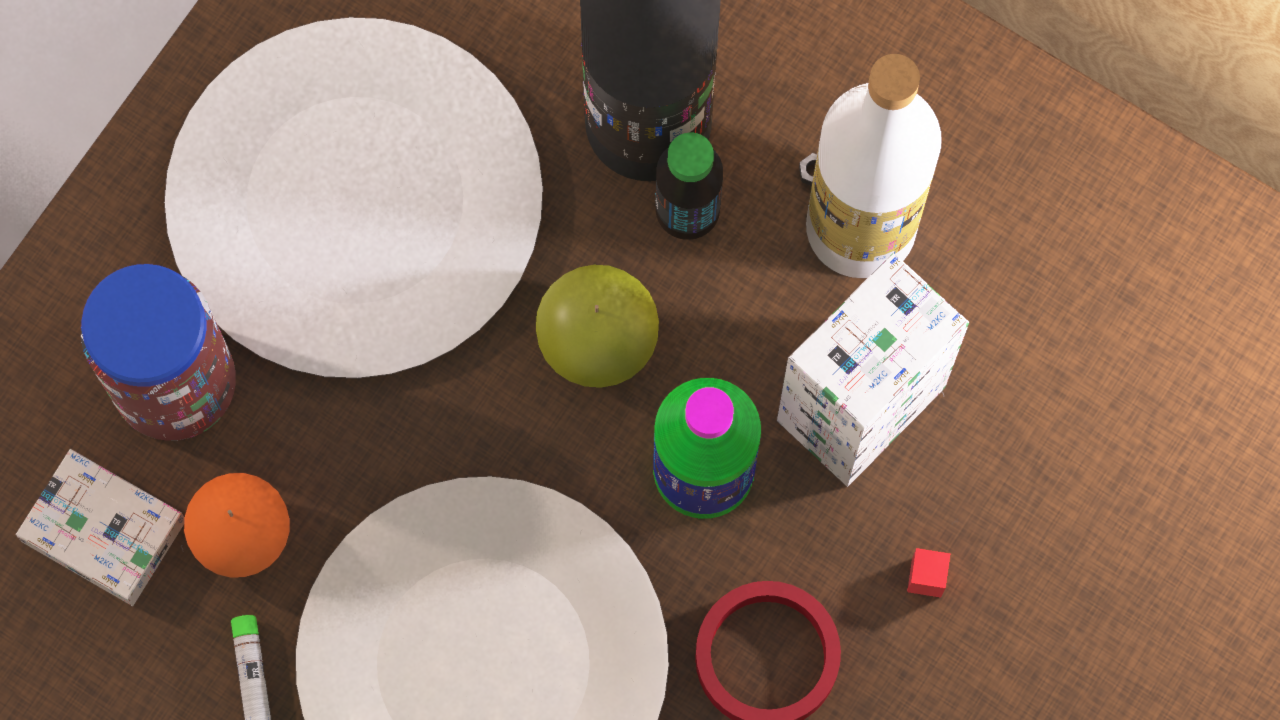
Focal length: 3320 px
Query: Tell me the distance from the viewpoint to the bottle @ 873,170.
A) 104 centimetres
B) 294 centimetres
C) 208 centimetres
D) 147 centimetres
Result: C) 208 centimetres
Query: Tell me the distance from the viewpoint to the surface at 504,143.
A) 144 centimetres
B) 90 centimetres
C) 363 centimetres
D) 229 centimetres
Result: D) 229 centimetres
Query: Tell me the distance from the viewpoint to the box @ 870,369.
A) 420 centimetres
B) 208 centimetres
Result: B) 208 centimetres
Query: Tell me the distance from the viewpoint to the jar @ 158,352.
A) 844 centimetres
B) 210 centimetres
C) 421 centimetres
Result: B) 210 centimetres
